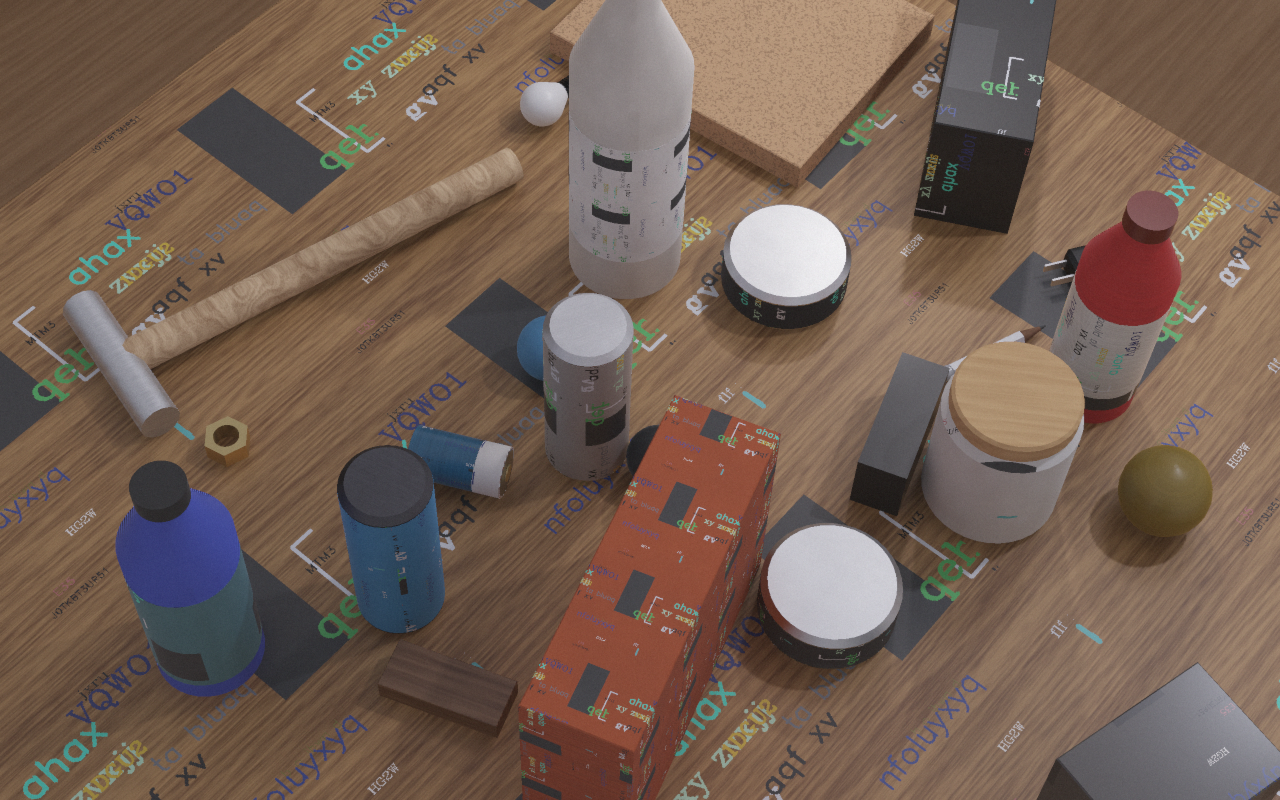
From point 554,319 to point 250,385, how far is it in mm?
243

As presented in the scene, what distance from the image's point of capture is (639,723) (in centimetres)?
102.3

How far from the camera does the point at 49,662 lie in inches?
47.14

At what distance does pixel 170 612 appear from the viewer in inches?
43.34

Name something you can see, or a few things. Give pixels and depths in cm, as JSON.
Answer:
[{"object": "can", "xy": [785, 266], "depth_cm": 133.3}]

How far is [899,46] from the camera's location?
57.66 inches

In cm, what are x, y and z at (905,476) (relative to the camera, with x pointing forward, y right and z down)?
(123.4, 16.1, 4.7)

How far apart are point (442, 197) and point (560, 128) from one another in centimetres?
11.8

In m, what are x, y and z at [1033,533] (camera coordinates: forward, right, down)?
(1.266, 0.246, 0.083)

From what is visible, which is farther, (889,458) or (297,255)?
(297,255)

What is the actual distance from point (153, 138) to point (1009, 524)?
0.65m

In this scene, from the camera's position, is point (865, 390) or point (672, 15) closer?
point (865, 390)

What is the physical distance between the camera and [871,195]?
1.42 meters

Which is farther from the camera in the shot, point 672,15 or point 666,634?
point 672,15

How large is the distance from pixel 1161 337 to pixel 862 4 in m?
0.34

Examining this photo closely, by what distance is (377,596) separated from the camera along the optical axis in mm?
1174

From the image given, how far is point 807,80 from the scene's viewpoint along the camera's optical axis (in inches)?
56.83

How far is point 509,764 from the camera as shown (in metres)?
1.17
